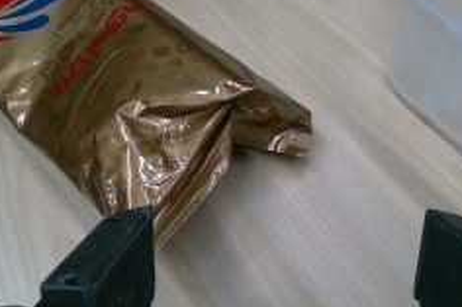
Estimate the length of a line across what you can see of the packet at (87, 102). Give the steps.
Actual size ≈ 7.4 cm
Opposite edges: (50, 156), (155, 6)
Apparent size = √((155 - 50)² + (156 - 6)²) = 183 px
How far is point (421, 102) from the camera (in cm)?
17.0
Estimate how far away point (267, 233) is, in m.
0.156
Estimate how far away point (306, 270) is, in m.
0.148
